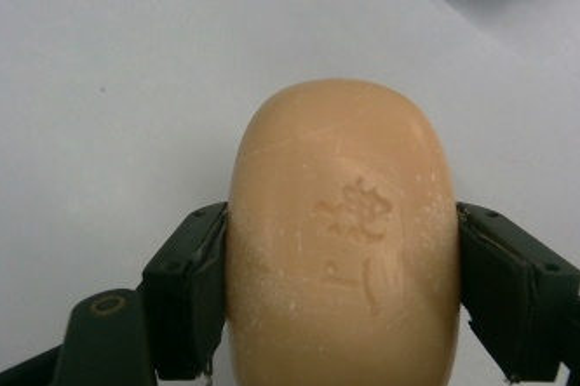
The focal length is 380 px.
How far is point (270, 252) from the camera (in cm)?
7.9
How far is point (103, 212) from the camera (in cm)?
15.8
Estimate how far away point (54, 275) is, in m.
0.149
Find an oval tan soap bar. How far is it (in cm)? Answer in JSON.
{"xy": [342, 265], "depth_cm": 7.6}
